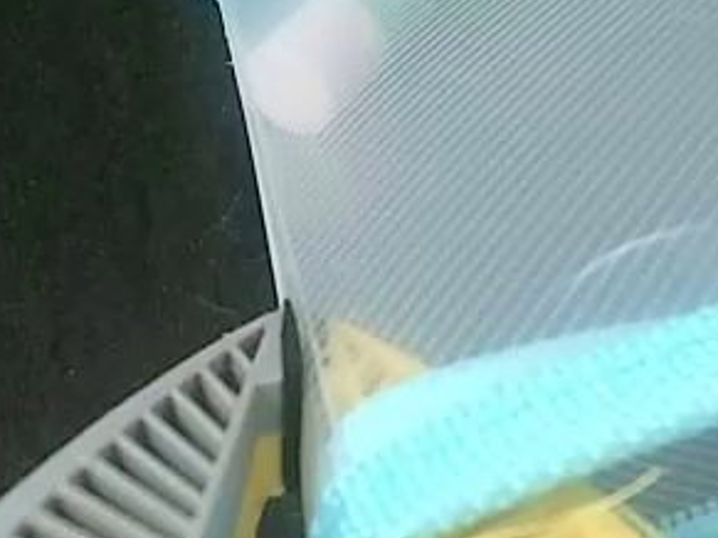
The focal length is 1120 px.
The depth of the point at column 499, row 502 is nine centimetres.
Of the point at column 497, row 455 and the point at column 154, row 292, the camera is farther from the point at column 154, row 292.
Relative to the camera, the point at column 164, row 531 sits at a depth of nine centimetres.
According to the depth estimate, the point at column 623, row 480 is nine centimetres from the camera.
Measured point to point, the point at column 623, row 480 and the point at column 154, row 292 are twenty centimetres apart.
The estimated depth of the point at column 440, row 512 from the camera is nine centimetres.
